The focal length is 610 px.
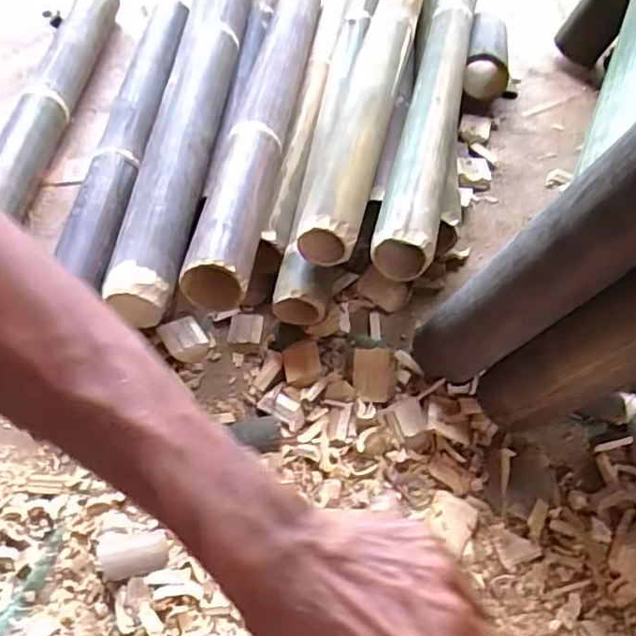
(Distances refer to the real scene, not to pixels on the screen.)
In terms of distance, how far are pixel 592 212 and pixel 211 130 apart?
0.437 metres

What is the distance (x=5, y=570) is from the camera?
0.508 meters

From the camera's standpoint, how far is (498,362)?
0.569 metres

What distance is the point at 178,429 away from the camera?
27.6 centimetres

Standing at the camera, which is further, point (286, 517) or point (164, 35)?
point (164, 35)

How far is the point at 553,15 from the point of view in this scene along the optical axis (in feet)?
3.582

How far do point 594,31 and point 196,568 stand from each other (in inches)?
35.08

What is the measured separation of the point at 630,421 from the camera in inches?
23.08

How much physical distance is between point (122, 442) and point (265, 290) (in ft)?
1.340

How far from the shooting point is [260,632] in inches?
10.59

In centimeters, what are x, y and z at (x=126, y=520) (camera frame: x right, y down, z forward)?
(-16.5, 17.5, 52.6)

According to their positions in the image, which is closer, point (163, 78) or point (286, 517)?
point (286, 517)

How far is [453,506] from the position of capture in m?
0.542

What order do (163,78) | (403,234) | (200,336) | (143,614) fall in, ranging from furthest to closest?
1. (163,78)
2. (200,336)
3. (403,234)
4. (143,614)

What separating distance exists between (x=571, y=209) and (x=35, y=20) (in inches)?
38.27

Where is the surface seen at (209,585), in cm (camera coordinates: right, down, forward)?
(-8.9, 21.7, 49.8)

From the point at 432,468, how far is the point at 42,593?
1.133ft

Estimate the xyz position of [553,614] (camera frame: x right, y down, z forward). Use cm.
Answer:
(18.6, 23.5, 49.2)

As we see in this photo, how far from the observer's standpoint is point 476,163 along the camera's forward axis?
0.791 metres

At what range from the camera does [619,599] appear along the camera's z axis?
496 millimetres

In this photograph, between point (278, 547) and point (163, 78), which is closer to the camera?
point (278, 547)

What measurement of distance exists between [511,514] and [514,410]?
89mm

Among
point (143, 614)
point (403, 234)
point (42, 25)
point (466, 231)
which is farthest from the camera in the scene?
point (42, 25)
